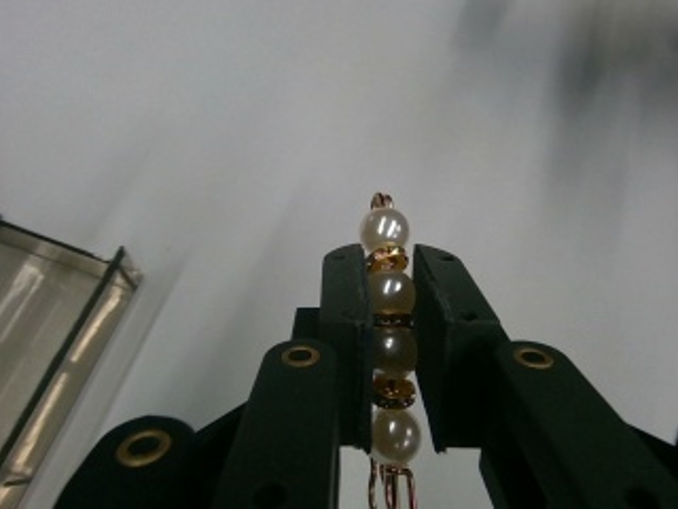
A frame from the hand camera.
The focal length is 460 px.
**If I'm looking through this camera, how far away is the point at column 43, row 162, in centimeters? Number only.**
20

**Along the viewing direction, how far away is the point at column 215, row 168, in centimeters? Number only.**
21

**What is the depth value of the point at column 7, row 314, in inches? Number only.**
7

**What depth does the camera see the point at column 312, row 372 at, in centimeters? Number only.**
7

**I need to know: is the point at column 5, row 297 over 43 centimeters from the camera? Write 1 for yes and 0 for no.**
0

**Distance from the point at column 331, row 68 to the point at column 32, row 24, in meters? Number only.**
0.15

